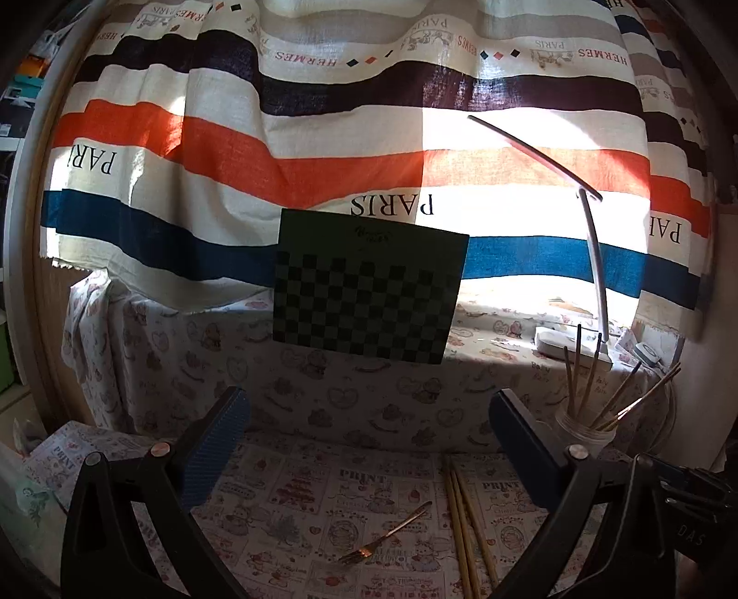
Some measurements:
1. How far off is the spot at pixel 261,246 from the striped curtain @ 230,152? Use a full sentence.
Taking depth into account, the striped curtain @ 230,152 and the spot at pixel 261,246 are 0.124 meters apart.
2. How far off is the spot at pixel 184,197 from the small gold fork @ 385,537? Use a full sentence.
Taking depth into account, the small gold fork @ 385,537 and the spot at pixel 184,197 are 0.429 meters apart.
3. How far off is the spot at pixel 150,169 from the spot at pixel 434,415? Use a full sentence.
Taking depth into account, the spot at pixel 434,415 and the spot at pixel 150,169 are 0.471 meters apart.
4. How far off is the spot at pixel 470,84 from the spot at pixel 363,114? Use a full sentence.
Taking depth into account, the spot at pixel 363,114 and the spot at pixel 470,84 are 0.211 meters apart.
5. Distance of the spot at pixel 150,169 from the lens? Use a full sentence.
The range from the camera to the spot at pixel 150,169 is 0.243 meters.
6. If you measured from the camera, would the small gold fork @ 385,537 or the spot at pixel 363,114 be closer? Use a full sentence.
In the comparison between the small gold fork @ 385,537 and the spot at pixel 363,114, the closer to the camera is the small gold fork @ 385,537.
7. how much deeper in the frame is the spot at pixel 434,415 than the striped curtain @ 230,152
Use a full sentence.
Depth-wise, the spot at pixel 434,415 exceeds the striped curtain @ 230,152 by 0.063 meters.
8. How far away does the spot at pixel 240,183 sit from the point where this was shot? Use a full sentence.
The camera's distance to the spot at pixel 240,183 comes out to 0.279 meters.
